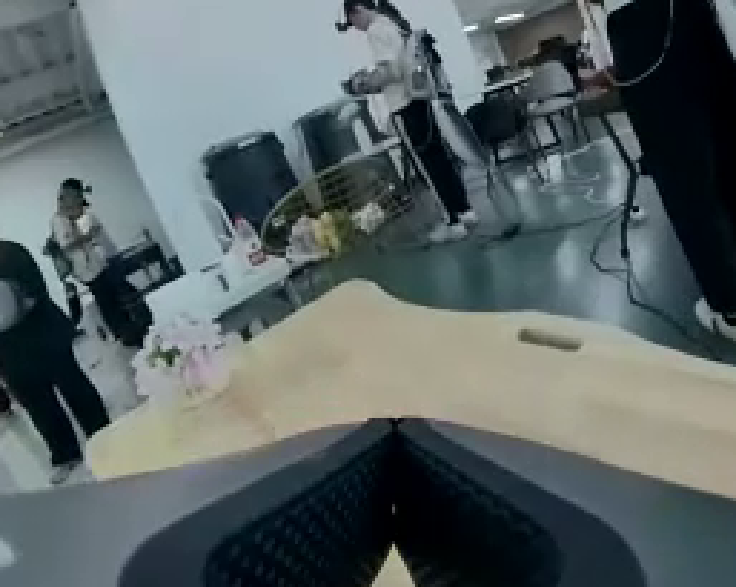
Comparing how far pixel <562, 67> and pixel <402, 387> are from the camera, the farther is pixel <562, 67>.
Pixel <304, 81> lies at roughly 327 centimetres from the camera.
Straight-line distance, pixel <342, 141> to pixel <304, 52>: 91 centimetres.
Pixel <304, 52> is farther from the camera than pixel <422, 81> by 124 centimetres.
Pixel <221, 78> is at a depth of 281 centimetres.
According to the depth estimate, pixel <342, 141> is 317 centimetres from the camera.
